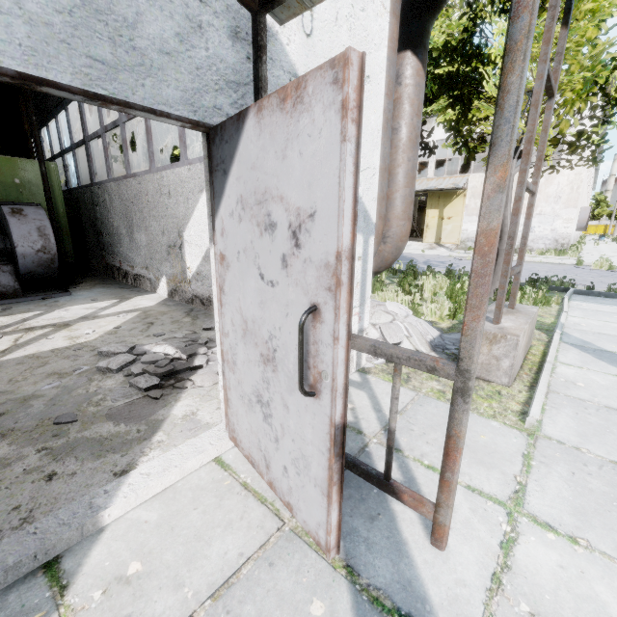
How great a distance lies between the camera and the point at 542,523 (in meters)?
1.87

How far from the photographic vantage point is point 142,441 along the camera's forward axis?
2.38 metres

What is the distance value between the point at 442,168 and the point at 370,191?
4992 cm

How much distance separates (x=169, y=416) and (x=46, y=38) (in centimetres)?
249

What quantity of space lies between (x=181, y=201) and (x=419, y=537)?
6024 millimetres

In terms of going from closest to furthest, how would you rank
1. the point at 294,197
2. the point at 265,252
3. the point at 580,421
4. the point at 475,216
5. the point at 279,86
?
the point at 294,197, the point at 265,252, the point at 279,86, the point at 580,421, the point at 475,216

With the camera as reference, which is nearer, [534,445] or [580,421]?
[534,445]

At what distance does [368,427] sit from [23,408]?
3098 millimetres

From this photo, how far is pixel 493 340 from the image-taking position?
136 inches

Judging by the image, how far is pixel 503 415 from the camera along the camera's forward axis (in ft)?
9.59

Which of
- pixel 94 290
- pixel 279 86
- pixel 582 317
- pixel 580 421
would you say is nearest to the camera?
pixel 279 86

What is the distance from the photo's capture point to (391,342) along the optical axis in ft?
13.5

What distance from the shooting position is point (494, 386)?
137 inches

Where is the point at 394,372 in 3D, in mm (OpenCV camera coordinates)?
(474, 353, 1696)

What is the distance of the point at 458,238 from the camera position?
23531mm

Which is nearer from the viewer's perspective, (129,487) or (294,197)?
(294,197)

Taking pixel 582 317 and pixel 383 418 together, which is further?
pixel 582 317

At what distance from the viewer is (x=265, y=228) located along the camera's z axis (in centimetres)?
154

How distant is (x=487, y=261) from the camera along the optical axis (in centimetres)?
129

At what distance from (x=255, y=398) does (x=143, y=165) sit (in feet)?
95.1

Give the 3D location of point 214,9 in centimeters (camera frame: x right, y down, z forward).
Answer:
(-53, -170, 175)

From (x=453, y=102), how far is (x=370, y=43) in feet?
22.0

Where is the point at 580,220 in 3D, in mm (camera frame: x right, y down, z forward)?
(21850, -7077, 24750)
